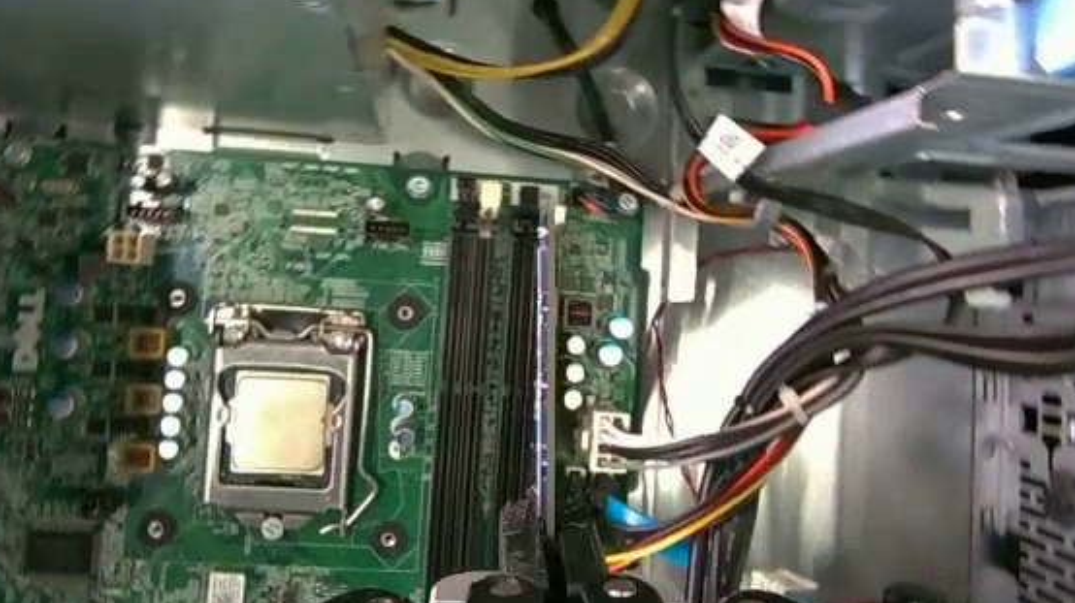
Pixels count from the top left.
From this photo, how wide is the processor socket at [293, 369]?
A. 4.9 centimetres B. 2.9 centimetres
A. 4.9 centimetres

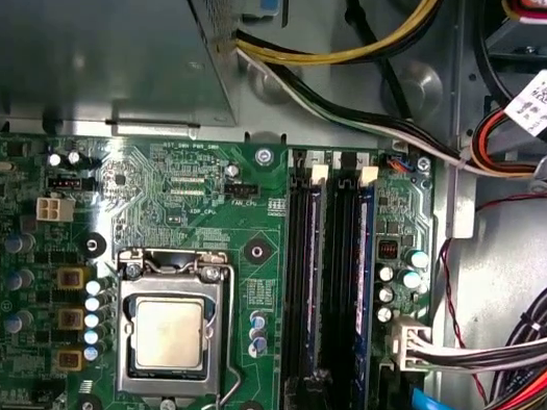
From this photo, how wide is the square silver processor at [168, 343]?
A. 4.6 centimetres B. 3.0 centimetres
B. 3.0 centimetres

